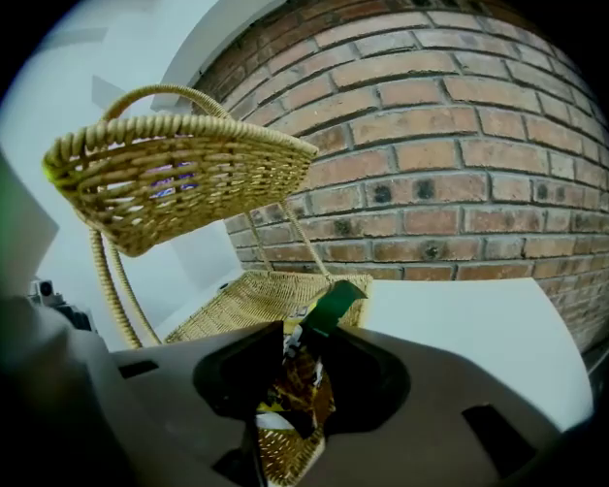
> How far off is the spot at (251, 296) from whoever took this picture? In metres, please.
0.275 m.
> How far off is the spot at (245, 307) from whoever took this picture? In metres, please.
0.250 m.
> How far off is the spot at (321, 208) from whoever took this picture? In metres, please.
0.315 m.
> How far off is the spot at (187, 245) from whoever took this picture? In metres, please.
0.399 m.
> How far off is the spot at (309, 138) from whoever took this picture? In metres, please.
0.263 m.
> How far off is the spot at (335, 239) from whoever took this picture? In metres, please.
0.330 m.
